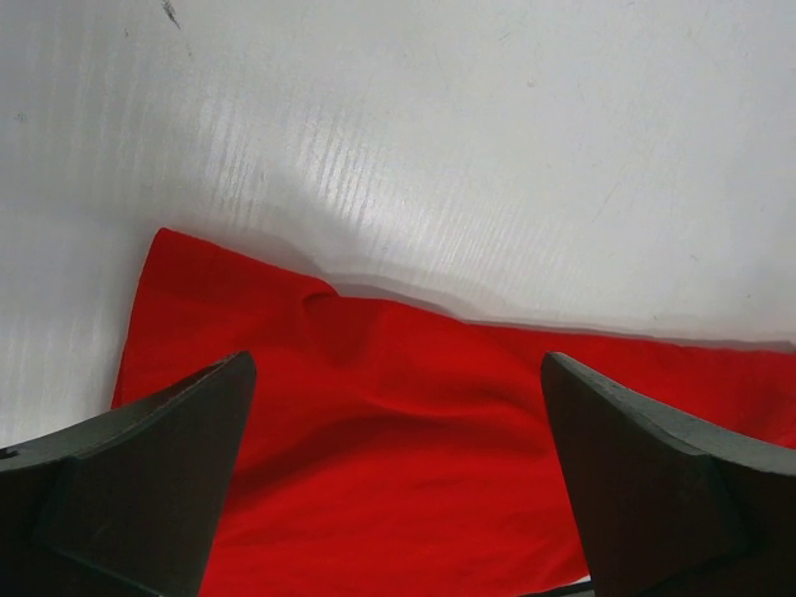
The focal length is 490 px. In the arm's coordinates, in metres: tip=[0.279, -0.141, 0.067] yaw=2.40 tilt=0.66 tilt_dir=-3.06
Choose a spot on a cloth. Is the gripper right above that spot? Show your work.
Cloth: pixel (399, 473)
Where the gripper would land: (346, 312)
Error right in the image ~ 0.015 m
Error up in the image ~ -0.076 m
Image right, in the arm's axes = (cos(yaw), sin(yaw)) = (cos(2.40), sin(2.40)) = (-0.737, 0.675)
Image up, in the arm's axes = (-sin(yaw), cos(yaw)) = (-0.675, -0.737)
Move = error right * image right + error up * image up = 0.015 * (-0.737, 0.675) + (-0.076) * (-0.675, -0.737) = (0.040, 0.066) m
Goal = tip + move = (0.279, -0.141) + (0.040, 0.066) = (0.319, -0.075) m
Distance to move = sqrt(0.040**2 + 0.066**2) = 0.077 m
Lined up (within 0.02 m)? 0.077 >= 0.02, so no
